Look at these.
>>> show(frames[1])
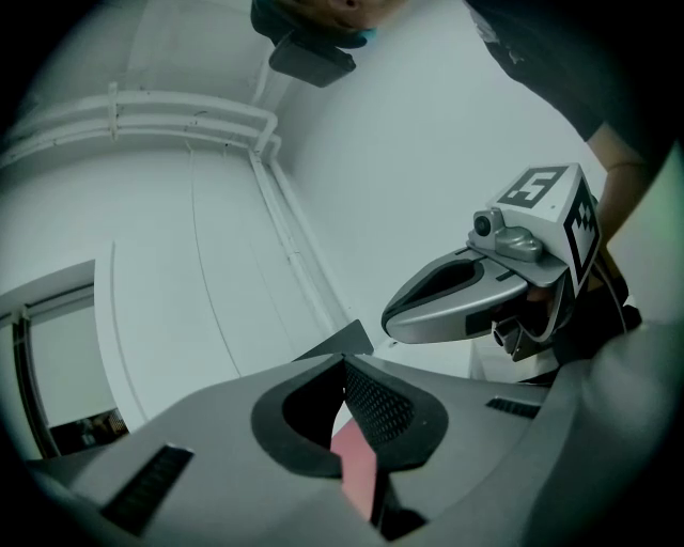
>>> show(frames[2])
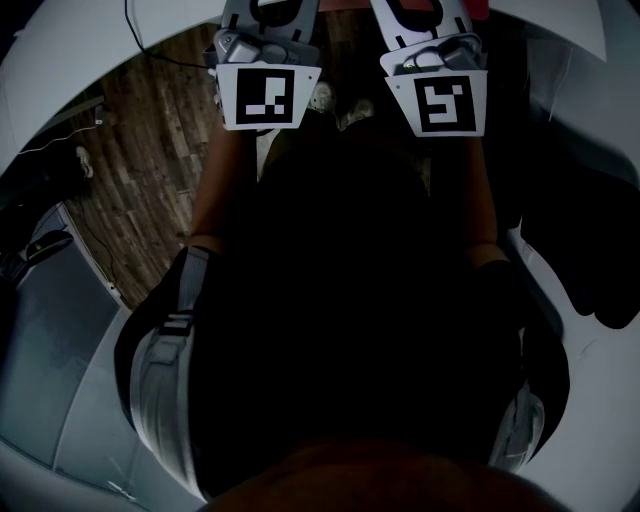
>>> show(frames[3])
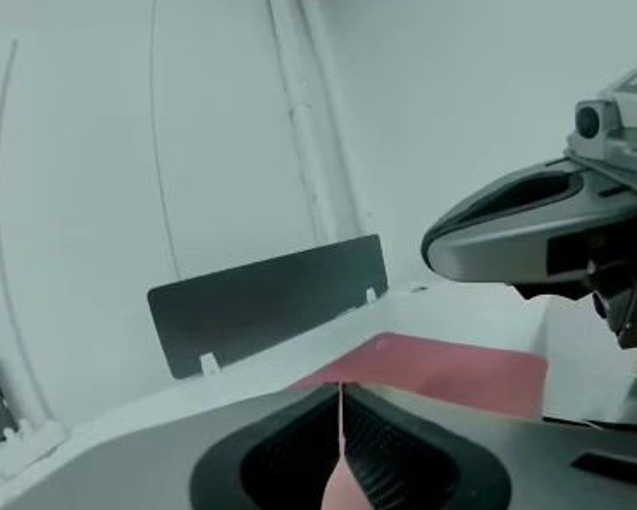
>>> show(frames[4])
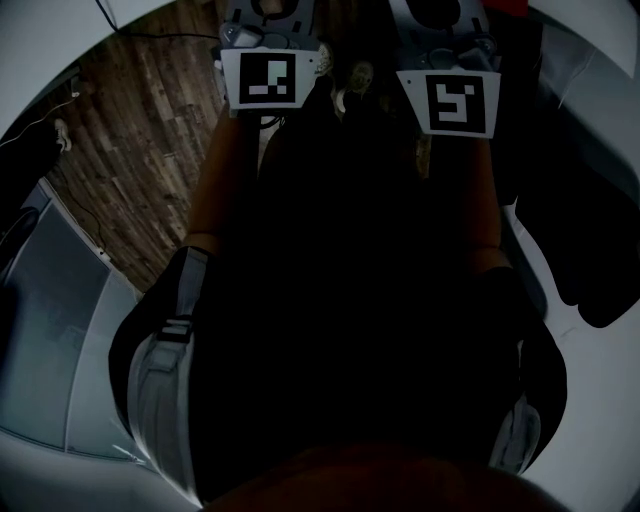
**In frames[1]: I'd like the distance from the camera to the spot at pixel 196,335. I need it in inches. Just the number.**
20.5

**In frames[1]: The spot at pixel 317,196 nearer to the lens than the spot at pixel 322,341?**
nope

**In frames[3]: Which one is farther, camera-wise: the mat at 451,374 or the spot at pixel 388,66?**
spot at pixel 388,66

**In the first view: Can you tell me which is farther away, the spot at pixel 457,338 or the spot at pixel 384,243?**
spot at pixel 384,243

